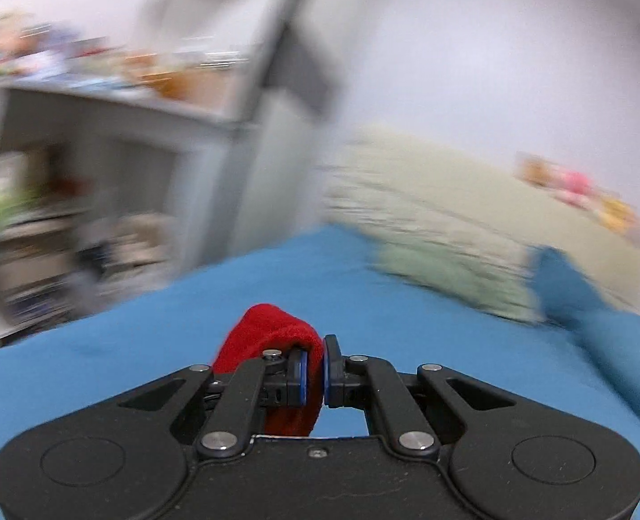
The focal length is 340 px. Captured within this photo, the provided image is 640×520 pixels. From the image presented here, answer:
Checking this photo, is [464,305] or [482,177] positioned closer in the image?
[464,305]

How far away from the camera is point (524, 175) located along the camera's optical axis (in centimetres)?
137.6

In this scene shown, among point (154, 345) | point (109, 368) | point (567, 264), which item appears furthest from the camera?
point (567, 264)

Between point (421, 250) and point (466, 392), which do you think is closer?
point (466, 392)

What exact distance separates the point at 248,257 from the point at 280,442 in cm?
71.6

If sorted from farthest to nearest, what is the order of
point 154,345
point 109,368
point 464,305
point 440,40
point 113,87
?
point 440,40
point 464,305
point 113,87
point 154,345
point 109,368

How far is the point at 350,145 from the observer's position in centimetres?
153.5

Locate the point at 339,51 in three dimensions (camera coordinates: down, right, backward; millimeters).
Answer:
(-948, 88, -1274)

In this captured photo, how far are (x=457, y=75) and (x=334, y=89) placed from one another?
0.658 metres

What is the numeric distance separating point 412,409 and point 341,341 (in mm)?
513

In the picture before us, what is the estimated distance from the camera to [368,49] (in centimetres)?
151.2

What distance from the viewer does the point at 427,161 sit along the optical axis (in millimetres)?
1440

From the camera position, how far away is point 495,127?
1.393m

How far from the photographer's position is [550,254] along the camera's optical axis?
1.259 metres

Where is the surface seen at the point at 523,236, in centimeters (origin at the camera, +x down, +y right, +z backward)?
(-11.4, 95.8, -133.0)

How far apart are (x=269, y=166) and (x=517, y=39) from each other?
5.079 ft

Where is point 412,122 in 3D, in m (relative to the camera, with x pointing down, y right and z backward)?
(-0.700, 0.466, -1.516)

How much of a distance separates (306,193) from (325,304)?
1107 millimetres

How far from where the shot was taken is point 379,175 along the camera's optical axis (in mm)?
1499

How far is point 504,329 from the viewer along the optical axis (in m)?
0.951

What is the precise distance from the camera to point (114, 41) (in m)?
0.718

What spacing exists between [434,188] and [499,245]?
0.410 meters

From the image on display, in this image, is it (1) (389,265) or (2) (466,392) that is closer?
(2) (466,392)
